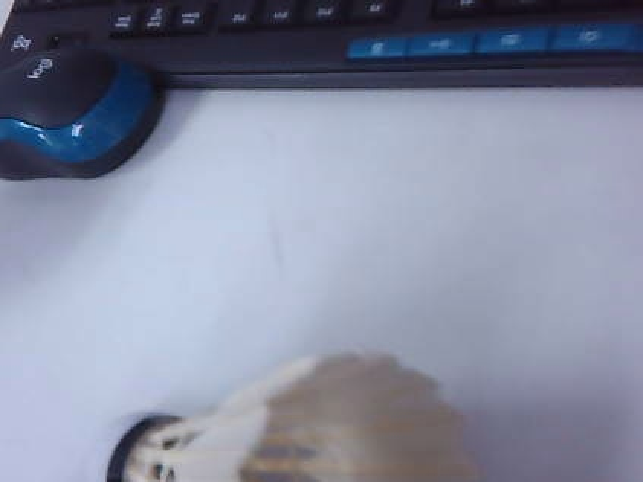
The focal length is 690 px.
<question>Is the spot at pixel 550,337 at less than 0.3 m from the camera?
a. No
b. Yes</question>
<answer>b</answer>
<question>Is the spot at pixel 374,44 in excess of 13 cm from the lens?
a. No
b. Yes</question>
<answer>b</answer>
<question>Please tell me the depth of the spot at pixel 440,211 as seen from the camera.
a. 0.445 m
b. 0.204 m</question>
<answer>b</answer>
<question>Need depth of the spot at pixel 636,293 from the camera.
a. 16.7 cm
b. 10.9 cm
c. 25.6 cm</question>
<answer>a</answer>
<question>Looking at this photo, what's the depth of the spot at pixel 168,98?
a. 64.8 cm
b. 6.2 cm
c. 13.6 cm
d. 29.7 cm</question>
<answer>d</answer>
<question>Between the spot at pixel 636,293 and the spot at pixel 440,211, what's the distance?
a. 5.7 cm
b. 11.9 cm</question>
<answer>a</answer>
